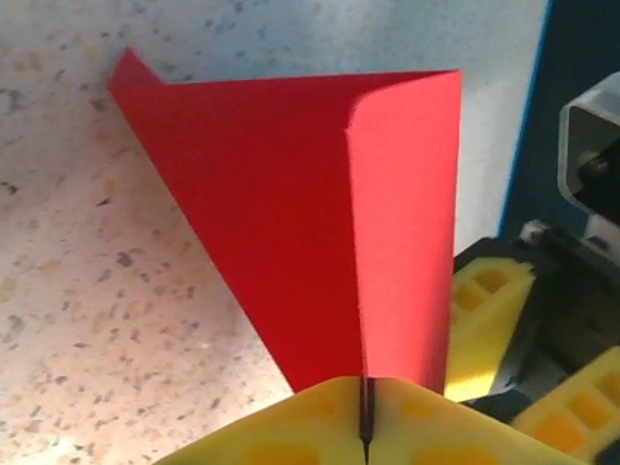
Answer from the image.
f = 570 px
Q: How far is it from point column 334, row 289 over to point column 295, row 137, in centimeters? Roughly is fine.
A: That's roughly 3 cm.
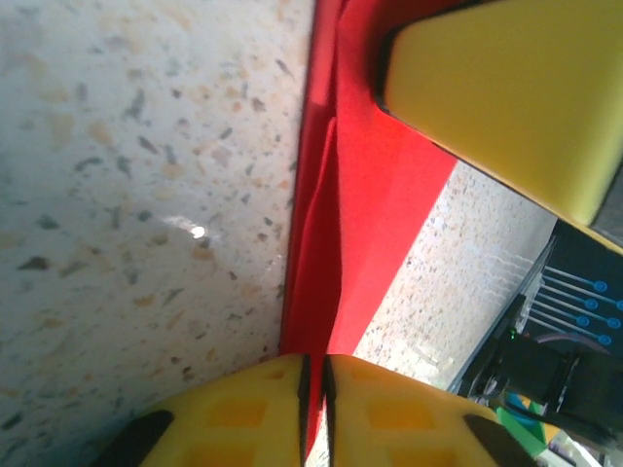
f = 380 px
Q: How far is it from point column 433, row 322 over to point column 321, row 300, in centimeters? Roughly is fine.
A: That's roughly 13 cm.
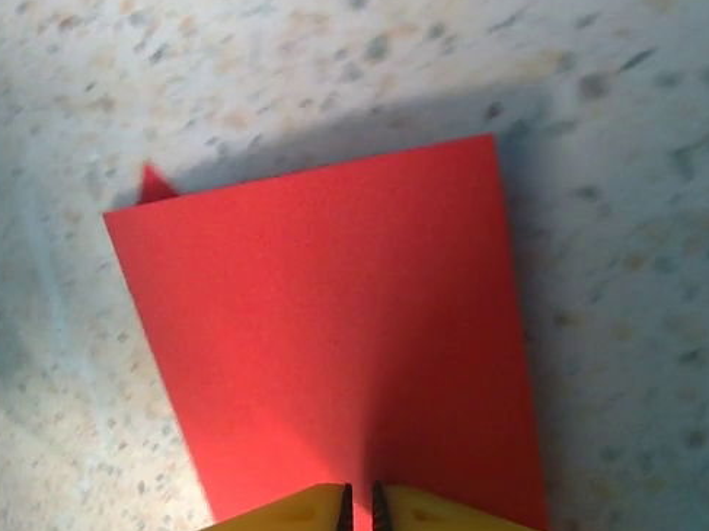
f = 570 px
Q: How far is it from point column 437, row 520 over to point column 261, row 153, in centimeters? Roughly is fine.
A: That's roughly 6 cm.
